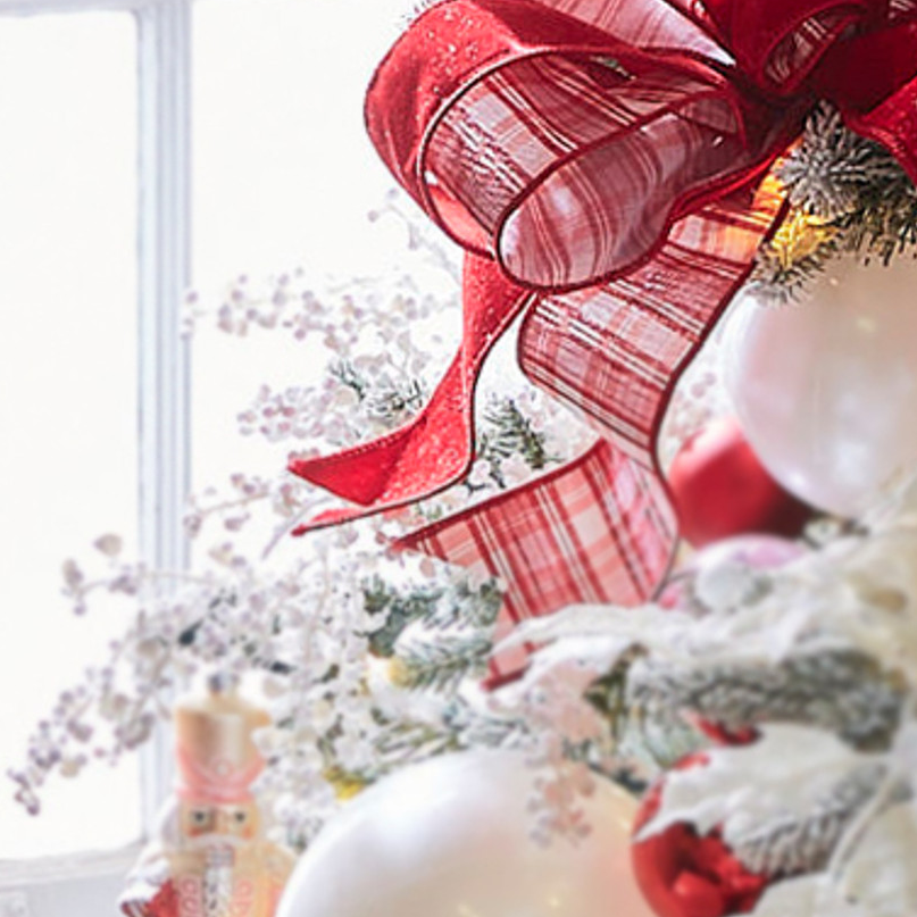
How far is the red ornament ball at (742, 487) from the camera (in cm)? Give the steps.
Edge pixels: (703, 431), (795, 537)
Physical span ≈ 5.9 cm
Span in pixels = √((795 − 703)² + (537 − 431)²) = 140 px
Focal length ≈ 4930 px
Distance from the camera = focal length × physical span / span in pixels = 4930 × 5.9 / 140 = 207.8 cm
